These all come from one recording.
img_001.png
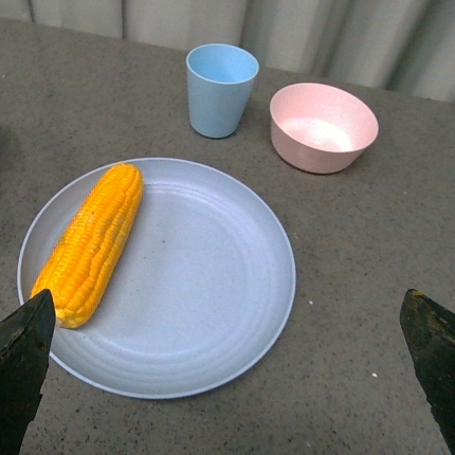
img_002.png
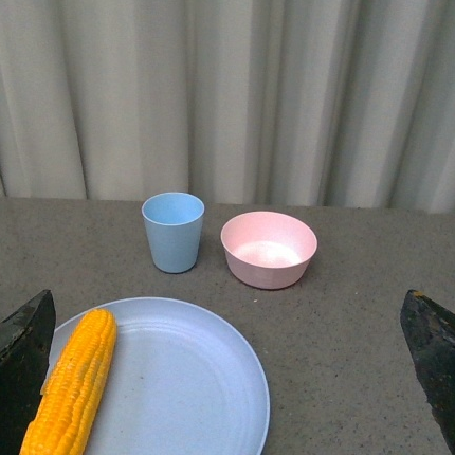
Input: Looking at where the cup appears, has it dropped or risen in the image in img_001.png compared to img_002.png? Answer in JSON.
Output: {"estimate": "risen"}
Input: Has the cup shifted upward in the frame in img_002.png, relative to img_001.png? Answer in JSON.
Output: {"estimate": "no"}
